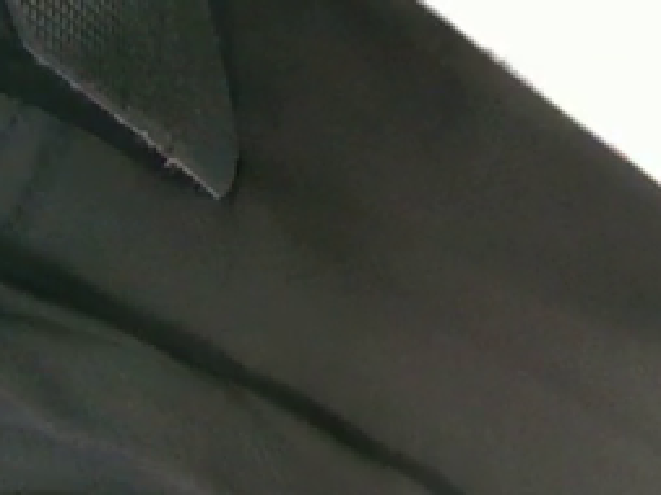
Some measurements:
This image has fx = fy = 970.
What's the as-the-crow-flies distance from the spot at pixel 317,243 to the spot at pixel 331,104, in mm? roughly 24 mm
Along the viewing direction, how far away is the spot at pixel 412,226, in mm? Close to 152 mm.
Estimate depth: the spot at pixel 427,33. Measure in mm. About 168 mm from the camera.
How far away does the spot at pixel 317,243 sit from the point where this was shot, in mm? Roughly 148 mm.
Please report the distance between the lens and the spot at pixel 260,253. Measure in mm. It's about 146 mm away.
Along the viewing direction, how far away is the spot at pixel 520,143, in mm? 162 mm, roughly.
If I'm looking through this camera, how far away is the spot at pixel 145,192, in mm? It's roughly 145 mm from the lens.
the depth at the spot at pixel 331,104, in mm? 157 mm, roughly.
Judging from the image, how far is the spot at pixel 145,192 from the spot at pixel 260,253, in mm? approx 18 mm
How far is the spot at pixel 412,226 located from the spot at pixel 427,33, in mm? roughly 37 mm
